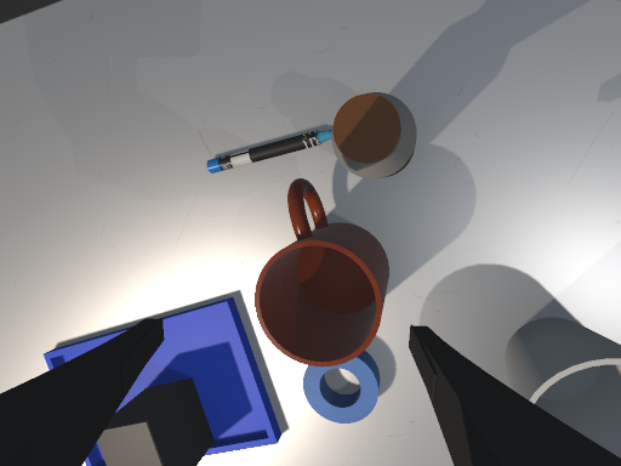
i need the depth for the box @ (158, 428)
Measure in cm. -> approximately 30.3 centimeters
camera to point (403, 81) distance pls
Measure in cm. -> approximately 28.5 centimeters
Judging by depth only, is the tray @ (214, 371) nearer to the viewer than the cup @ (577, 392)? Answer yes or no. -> no
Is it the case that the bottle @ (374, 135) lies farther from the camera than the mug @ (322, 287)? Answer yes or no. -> no
